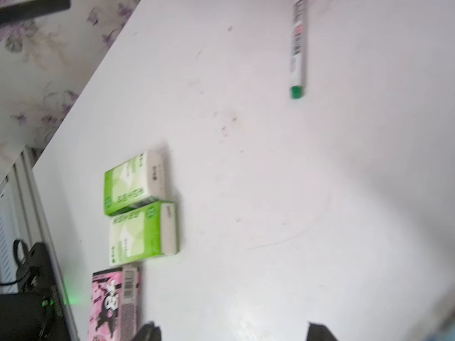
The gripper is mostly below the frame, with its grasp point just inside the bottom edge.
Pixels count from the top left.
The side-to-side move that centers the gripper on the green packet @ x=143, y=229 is 0.083 m left.
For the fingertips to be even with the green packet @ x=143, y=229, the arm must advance 0.166 m.
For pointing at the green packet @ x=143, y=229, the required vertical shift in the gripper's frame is down.
